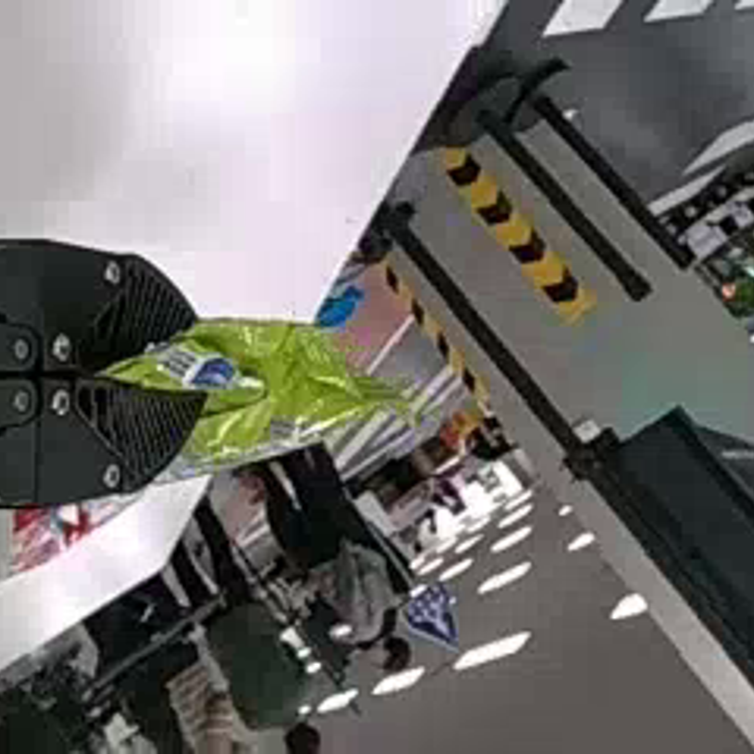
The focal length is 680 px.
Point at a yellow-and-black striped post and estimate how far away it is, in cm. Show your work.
Location: (573, 300)
Endpoints: (444, 152), (583, 313)
Apparent size = sqrt((583 - 444)**2 + (313 - 152)**2) = 213 px
Physical size ~ 79.3 cm
Distance from the camera = focal length * physical size / apparent size = 680 * 79.3 / 213 = 253.2 cm
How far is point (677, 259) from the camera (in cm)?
255.2
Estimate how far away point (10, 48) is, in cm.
26.5
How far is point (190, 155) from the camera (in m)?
0.388
